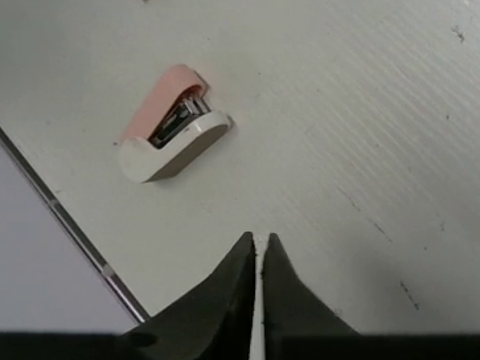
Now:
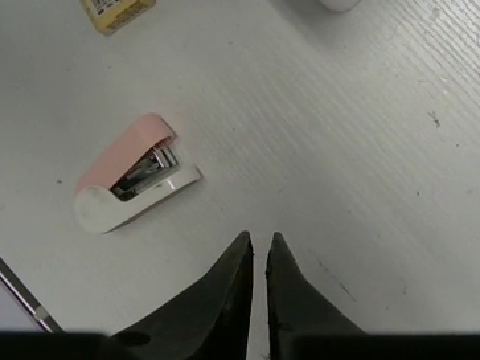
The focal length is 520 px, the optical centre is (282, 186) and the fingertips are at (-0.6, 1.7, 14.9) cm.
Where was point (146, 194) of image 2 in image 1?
[177, 140]
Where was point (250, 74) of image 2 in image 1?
[270, 16]
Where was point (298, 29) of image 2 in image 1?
out of view
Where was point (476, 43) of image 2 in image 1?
out of view
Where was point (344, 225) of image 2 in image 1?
[373, 161]
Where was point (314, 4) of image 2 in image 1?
out of view
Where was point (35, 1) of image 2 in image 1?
out of view
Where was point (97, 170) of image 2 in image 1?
[136, 121]
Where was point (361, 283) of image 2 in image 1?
[396, 223]
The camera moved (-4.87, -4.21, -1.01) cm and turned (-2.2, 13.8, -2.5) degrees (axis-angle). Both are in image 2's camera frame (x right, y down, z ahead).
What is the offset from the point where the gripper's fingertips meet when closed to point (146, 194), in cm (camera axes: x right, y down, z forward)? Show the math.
In image 1: (177, 140)
Lens distortion: small
Without the rotation = (177, 140) rotated by (2.2, -13.8, 2.5) degrees = (39, 107)
Parallax in x = 39 − 146 = -107 px
Pixels from centre = 39 − 282 = -243 px
Depth = (focal length × move right − pixels from centre × move ahead) ÷ parallax = (520 × (-4.87) − (-243) × (-1.01)) ÷ (-107) = (-2532.4 − 245.43) ÷ (-107) = -2777.83 ÷ (-107) = 26.0 cm
Right of the camera = (x − centre x) × depth ÷ focal length = (146 − 282) × 26.0 ÷ 520 = -6.8 cm
Down from the camera = (y − centre y) × depth ÷ focal length = (194 − 186) × 26.0 ÷ 520 = 0.4 cm
From the fingertips = (right, down, depth) − fingertips = (-6.8, 0.4, 26.0) − (-0.6, 1.7, 14.9) = (-6.2, -1.3, 11.1) cm
Between the fingers? no
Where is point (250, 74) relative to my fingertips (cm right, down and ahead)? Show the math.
In image 1: (270, 16)
Lens distortion: small
Without the rotation = (270, 16) rotated by (2.2, -13.8, 2.5) degrees = (149, -16)
Parallax in x = 149 − 250 = -101 px
Pixels from centre = 149 − 282 = -133 px
Depth = (focal length × move right − pixels from centre × move ahead) ÷ parallax = (520 × (-4.87) − (-133) × (-1.01)) ÷ (-101) = (-2532.4 − 134.33) ÷ (-101) = -2666.73 ÷ (-101) = 26.4 cm
Right of the camera = (x − centre x) × depth ÷ focal length = (250 − 282) × 26.4 ÷ 520 = -1.6 cm
Down from the camera = (y − centre y) × depth ÷ focal length = (74 − 186) × 26.4 ÷ 520 = -5.7 cm
From the fingertips = (right, down, depth) − fingertips = (-1.6, -5.7, 26.4) − (-0.6, 1.7, 14.9) = (-1.0, -7.4, 11.5) cm
Between the fingers? no
